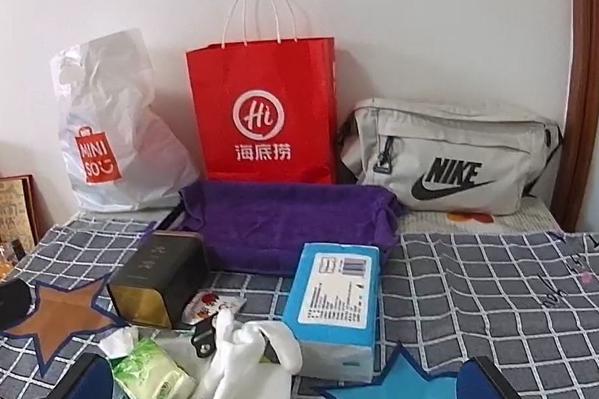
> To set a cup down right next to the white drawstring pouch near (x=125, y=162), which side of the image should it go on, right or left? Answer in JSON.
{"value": "left"}
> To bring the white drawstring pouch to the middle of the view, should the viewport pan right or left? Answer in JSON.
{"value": "left"}
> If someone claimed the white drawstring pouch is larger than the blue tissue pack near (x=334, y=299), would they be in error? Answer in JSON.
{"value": "no"}
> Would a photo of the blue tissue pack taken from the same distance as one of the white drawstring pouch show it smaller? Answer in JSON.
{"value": "yes"}
